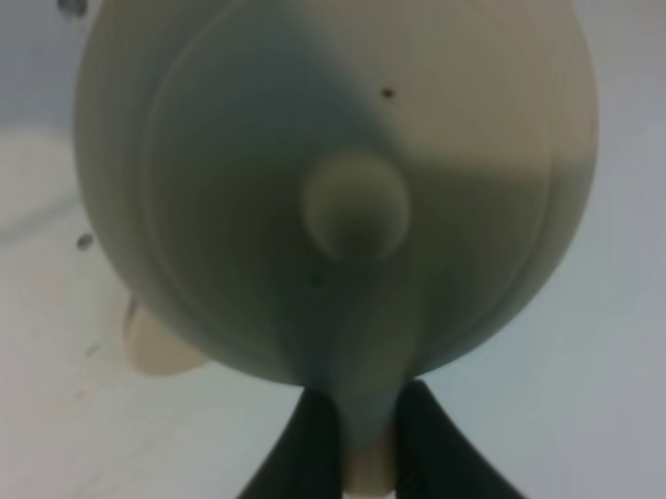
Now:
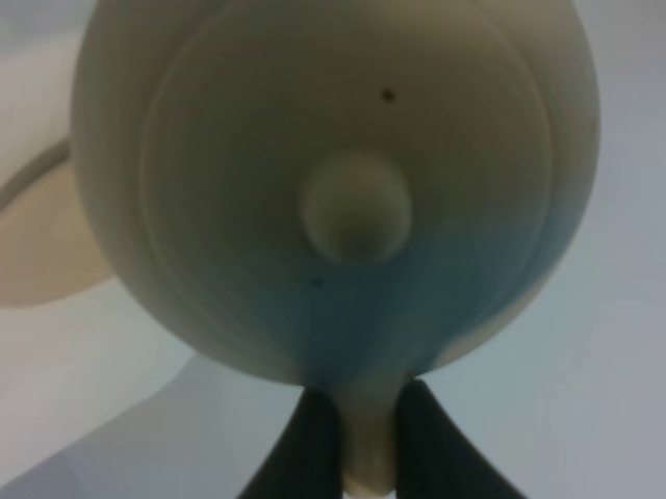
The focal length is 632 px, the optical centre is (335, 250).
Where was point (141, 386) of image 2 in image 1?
hidden
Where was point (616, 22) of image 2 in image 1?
out of view
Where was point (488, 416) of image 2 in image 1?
[643, 436]
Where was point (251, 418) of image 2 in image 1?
hidden
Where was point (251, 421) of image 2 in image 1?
hidden
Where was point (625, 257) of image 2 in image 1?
out of view
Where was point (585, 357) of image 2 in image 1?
out of view
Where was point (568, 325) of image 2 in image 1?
out of view
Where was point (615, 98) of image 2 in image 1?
out of view
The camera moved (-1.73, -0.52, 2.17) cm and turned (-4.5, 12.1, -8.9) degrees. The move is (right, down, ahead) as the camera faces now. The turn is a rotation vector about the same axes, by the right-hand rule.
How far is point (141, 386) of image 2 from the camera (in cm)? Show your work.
Match in image 1: hidden, so can't triangulate
Estimated depth ≈ 55.3 cm
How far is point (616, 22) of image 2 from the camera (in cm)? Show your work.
Match in image 1: out of view, so can't triangulate
Estimated depth ≈ 32.9 cm
